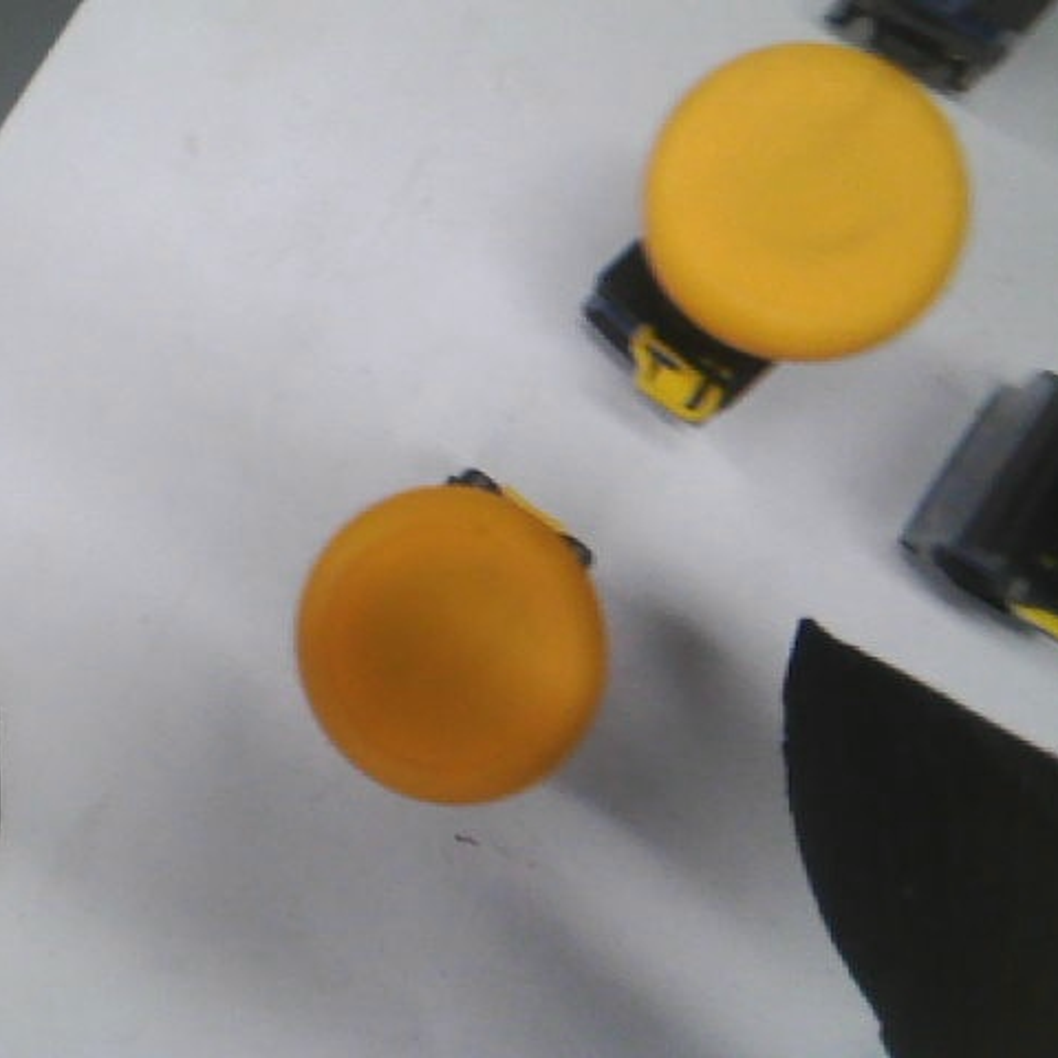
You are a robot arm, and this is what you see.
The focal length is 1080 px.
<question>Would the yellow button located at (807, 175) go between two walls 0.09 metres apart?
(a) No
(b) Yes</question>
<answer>b</answer>
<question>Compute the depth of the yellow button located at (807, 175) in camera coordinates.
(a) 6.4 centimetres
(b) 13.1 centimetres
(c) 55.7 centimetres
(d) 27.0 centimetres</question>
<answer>b</answer>
